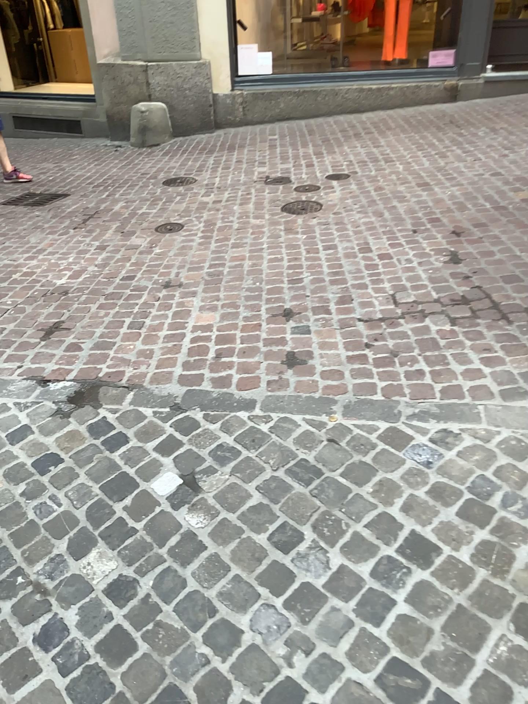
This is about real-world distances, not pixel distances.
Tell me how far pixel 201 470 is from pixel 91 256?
2.18m

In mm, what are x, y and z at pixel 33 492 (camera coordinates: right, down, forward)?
(-745, 479, 1888)

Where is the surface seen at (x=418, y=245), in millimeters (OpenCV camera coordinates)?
(887, -570, 3332)

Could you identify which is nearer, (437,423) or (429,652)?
(429,652)

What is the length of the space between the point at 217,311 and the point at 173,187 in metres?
2.43

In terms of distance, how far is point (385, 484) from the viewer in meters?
1.78

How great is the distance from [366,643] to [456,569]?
12.6 inches

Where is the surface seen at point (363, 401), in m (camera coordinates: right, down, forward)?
(0.36, 0.21, 2.12)

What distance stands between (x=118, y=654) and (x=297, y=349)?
4.48 feet

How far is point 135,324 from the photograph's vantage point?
9.09ft

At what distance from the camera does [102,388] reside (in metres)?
2.34

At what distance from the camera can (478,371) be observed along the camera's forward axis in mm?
2207

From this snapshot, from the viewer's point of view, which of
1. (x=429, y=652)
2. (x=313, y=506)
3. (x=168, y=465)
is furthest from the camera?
(x=168, y=465)

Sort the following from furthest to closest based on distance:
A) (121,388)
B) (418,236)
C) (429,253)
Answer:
(418,236)
(429,253)
(121,388)

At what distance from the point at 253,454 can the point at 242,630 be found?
1.97 feet

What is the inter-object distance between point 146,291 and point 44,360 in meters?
0.73

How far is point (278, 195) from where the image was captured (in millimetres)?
4391

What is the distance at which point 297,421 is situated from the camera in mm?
2055

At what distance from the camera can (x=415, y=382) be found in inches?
86.3

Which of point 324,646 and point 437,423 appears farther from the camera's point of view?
point 437,423

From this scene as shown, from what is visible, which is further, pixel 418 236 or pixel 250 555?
pixel 418 236

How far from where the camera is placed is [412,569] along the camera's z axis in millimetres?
1536

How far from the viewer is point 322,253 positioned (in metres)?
3.36
